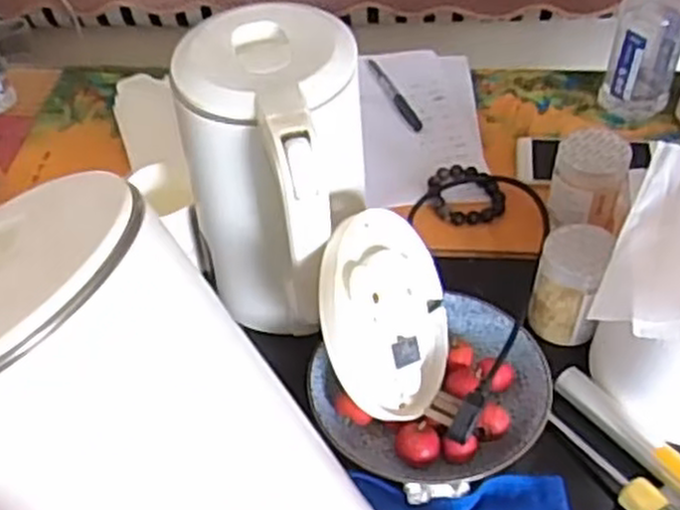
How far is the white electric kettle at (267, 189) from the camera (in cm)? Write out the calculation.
Edges: (261, 2), (278, 334)
True size ≈ 25.9 cm
Size in pixels = √((278 - 261)² + (334 - 2)²) = 332 px
Focal length ≈ 770 px
Distance from the camera = focal length × true size / size in pixels = 770 × 25.9 / 332 = 60.1 cm
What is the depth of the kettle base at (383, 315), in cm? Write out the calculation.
Edges: (369, 208), (395, 422)
True size ≈ 15.7 cm
Size in pixels = √((395 - 369)² + (422 - 208)²) = 216 px
Distance from the camera = focal length × true size / size in pixels = 770 × 15.7 / 216 = 56.0 cm
